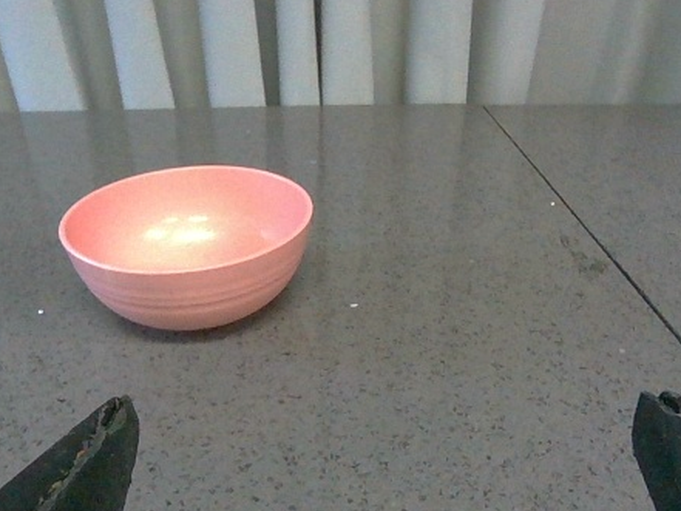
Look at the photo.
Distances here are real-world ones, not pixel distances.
* **point-to-point distance point (184,493)–point (646,124):** 61.6 centimeters.
* **deeper of point (465,84) and point (175,164):** Point (465,84).
* **point (629,48) distance from viewpoint:** 72.7 centimeters.
* **point (562,196) camera depth:** 48.7 centimeters.
* **farther from camera (point (646,124) vs point (394,226)):** Point (646,124).
